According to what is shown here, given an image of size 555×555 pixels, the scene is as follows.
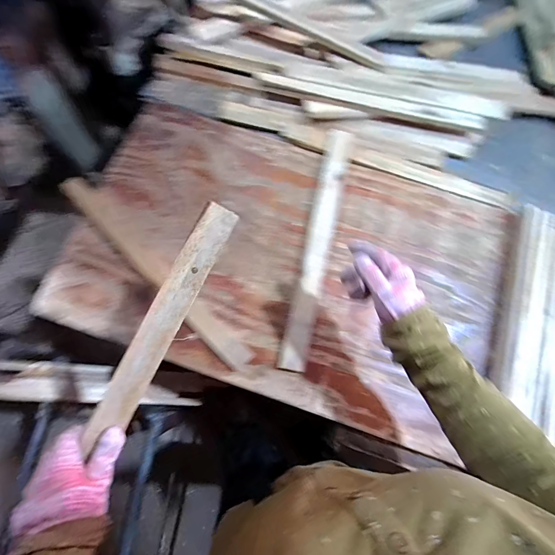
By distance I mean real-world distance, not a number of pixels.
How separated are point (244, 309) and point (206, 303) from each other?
71mm

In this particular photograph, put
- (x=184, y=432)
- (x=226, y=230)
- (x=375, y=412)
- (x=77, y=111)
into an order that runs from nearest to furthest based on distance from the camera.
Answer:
(x=226, y=230), (x=375, y=412), (x=77, y=111), (x=184, y=432)

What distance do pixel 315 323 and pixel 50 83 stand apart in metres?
0.879

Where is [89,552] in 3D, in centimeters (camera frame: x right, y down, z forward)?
(-18.0, 26.4, 30.6)

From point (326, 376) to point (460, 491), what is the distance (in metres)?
0.339

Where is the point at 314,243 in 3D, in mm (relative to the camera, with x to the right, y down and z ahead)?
(72, -67, 623)

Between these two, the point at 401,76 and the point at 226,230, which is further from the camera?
the point at 401,76

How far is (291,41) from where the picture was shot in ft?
2.450

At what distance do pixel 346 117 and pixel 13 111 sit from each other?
780 millimetres

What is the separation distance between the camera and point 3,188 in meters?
0.819

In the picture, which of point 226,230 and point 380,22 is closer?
point 226,230

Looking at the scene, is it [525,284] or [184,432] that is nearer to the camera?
[525,284]

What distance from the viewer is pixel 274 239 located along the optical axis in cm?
62.9

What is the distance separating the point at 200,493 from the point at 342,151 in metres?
1.197

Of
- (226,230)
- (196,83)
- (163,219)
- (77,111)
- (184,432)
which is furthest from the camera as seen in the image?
(184,432)

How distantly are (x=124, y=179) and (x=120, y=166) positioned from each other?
33 mm

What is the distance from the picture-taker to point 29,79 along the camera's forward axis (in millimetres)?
740

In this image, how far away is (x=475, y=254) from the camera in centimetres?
62.7

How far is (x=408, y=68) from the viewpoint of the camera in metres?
0.751

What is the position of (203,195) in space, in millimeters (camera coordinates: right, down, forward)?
(-154, -170, 659)

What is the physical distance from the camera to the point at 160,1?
736mm

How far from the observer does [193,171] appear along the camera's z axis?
67.0 cm

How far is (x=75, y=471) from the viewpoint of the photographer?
0.336 meters
